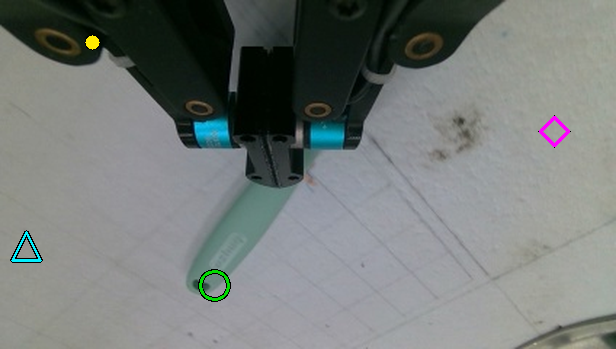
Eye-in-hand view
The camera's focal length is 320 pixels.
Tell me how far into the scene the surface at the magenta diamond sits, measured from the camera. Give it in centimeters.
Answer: 11.1
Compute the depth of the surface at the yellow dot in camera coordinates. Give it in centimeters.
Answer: 5.5
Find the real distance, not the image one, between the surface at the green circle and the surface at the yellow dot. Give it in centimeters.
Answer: 11.9
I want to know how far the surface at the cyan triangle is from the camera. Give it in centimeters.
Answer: 13.9
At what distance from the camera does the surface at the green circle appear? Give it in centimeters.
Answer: 14.7
